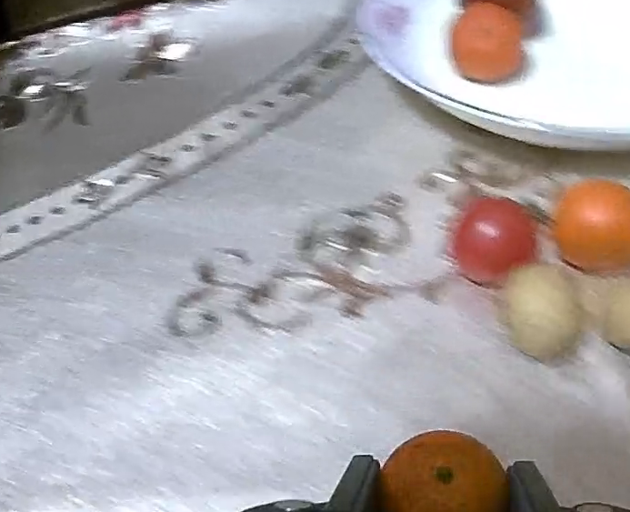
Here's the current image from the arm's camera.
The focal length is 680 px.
1. Which one is deeper in the image, the spot at (332, 112) or the spot at (474, 254)?
A. the spot at (332, 112)
B. the spot at (474, 254)
A.
2. I want to know how far the spot at (177, 416) is from the camera.
A. 9.3 cm
B. 19.8 cm
C. 4.4 cm
D. 42.4 cm
B.
3. Find the distance between the spot at (10, 226) and the camera.
A. 26.9 cm
B. 9.9 cm
C. 44.2 cm
D. 16.4 cm
A.
4. Who's closer to the camera, the spot at (75, 52) or the spot at (603, 356)?
A. the spot at (75, 52)
B. the spot at (603, 356)
B.
